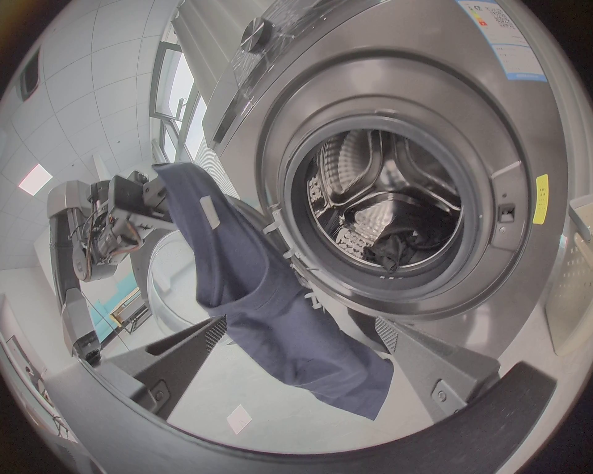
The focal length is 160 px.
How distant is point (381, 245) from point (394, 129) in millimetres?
289

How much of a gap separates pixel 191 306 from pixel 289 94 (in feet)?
1.64

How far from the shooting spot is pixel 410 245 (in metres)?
0.34

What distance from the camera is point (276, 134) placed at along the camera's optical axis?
235 mm

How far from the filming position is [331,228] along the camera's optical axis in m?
0.55

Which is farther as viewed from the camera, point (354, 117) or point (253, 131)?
point (253, 131)

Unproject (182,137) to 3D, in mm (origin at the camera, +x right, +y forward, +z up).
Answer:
(-1699, 1824, 1460)

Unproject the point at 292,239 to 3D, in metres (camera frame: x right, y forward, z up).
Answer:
(-0.011, 0.374, -0.008)

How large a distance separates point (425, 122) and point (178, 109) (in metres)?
2.64

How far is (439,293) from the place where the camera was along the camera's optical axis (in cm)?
20.1

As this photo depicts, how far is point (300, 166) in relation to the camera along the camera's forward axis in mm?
247

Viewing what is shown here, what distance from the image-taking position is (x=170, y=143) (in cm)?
205.5

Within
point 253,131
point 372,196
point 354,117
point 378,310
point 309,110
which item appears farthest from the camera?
point 372,196

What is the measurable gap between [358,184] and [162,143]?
372.7 cm

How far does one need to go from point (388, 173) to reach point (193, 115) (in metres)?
2.28

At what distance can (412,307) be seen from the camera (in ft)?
0.82

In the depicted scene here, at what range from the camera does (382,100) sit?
0.13 m

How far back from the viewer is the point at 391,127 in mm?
135

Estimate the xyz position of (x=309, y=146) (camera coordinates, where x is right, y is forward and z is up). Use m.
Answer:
(0.019, 0.210, 0.128)

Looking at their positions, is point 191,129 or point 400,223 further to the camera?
point 191,129

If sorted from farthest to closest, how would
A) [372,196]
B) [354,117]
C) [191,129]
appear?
[191,129] → [372,196] → [354,117]

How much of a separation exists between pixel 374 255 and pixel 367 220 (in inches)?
8.35

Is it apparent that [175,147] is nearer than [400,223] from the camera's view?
No
